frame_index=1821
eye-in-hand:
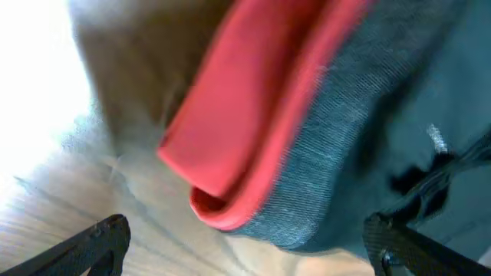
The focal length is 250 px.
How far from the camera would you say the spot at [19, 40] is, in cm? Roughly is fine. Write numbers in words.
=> Nine centimetres
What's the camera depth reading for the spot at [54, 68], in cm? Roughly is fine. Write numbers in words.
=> Ten centimetres
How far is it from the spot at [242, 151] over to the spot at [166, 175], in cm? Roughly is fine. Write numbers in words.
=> Six centimetres
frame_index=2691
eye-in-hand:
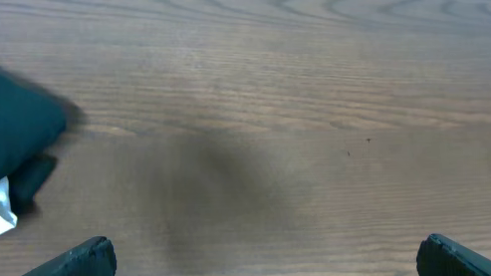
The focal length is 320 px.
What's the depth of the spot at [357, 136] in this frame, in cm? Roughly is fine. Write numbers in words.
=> Forty-two centimetres
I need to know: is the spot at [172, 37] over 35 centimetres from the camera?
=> Yes
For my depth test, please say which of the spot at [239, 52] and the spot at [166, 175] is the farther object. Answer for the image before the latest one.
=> The spot at [166, 175]
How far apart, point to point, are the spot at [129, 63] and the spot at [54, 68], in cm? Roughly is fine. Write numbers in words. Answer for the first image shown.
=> Three centimetres
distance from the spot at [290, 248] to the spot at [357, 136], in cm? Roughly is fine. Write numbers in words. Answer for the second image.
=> Seventeen centimetres
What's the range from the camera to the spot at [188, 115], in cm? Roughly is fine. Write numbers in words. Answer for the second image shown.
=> Forty centimetres
